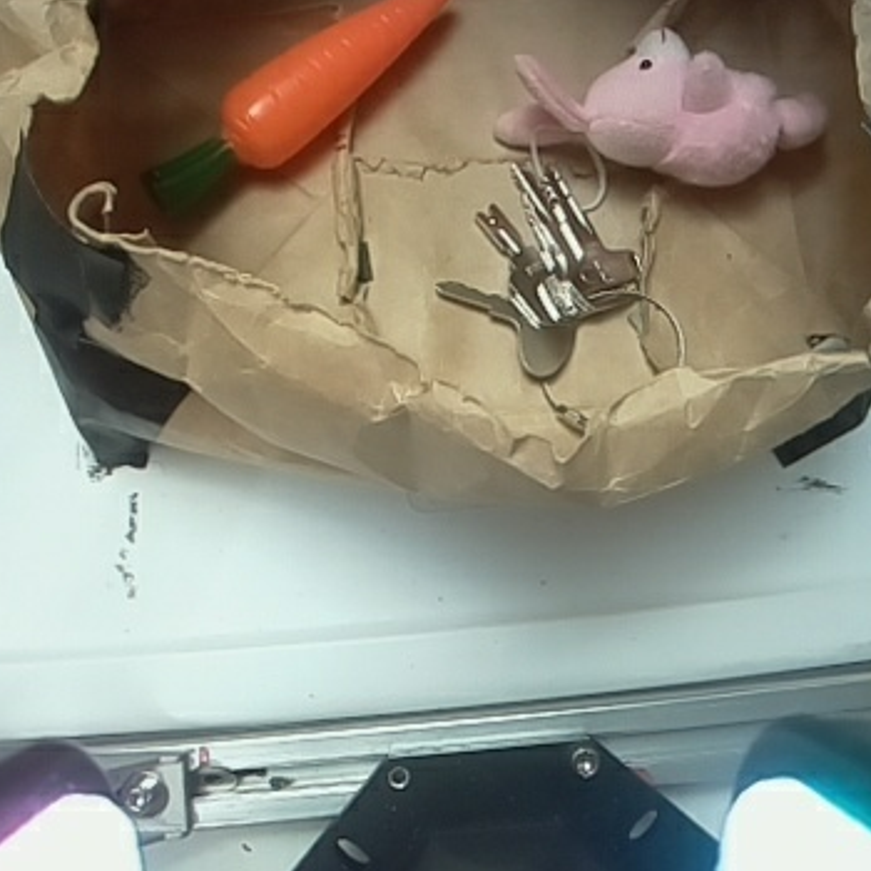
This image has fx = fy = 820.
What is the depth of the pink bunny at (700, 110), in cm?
25.9
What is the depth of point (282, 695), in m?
0.279
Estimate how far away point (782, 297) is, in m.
0.283
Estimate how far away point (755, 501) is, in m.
0.280
